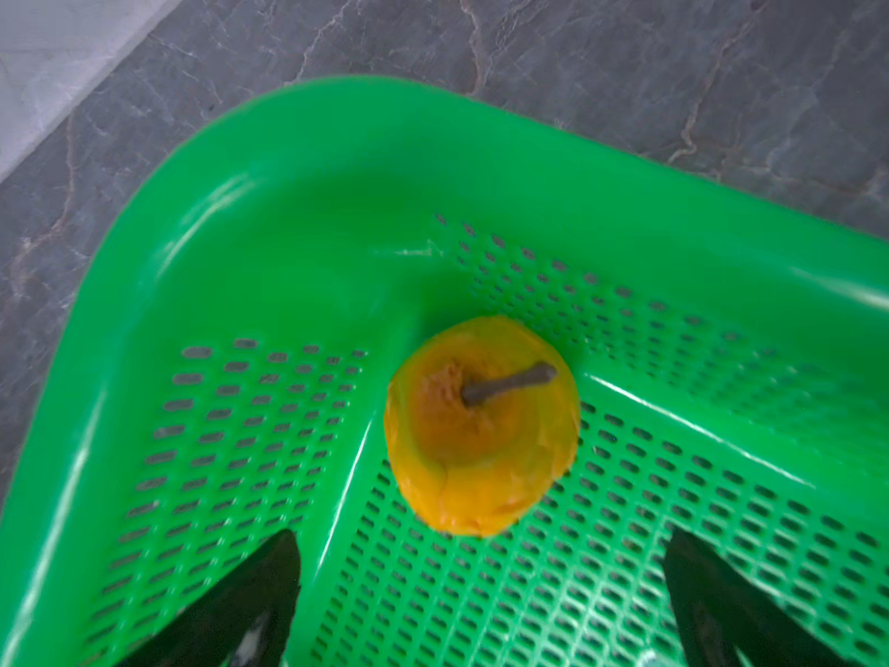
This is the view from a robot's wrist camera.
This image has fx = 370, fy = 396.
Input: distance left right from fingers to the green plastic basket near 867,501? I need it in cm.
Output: right: 13.1 cm
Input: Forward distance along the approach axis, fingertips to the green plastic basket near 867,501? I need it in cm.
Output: 3.1 cm
